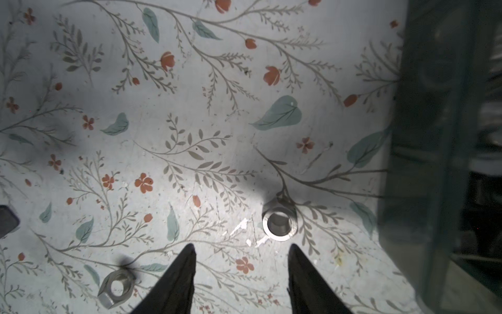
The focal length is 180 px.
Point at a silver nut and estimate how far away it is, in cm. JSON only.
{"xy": [110, 300], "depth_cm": 14.3}
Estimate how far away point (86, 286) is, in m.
0.179
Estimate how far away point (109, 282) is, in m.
0.149
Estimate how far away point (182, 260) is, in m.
0.078
